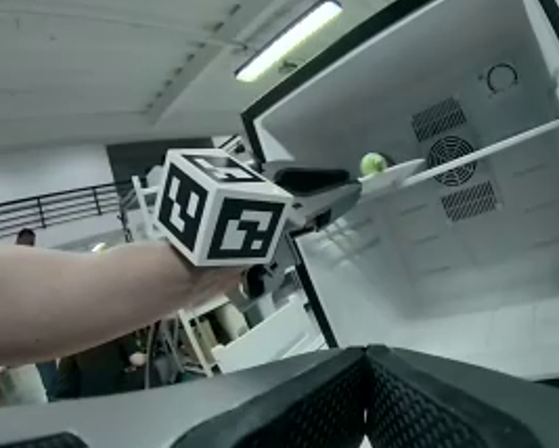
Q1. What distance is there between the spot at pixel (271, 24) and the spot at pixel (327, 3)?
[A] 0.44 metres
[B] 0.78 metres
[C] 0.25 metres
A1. B

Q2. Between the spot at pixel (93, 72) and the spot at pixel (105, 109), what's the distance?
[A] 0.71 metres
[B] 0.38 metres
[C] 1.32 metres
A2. A

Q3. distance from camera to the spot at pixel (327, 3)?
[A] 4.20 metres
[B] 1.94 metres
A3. B

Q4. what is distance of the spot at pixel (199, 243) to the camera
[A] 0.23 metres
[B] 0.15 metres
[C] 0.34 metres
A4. A

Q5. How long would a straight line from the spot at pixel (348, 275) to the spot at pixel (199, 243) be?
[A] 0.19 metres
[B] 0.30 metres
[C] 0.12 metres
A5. B

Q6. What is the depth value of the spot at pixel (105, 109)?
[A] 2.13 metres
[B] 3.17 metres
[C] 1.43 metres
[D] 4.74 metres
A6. B

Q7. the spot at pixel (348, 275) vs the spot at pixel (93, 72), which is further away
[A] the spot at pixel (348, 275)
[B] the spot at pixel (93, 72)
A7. B

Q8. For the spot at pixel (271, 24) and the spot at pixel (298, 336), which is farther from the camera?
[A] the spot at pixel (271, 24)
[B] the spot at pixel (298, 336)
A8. A

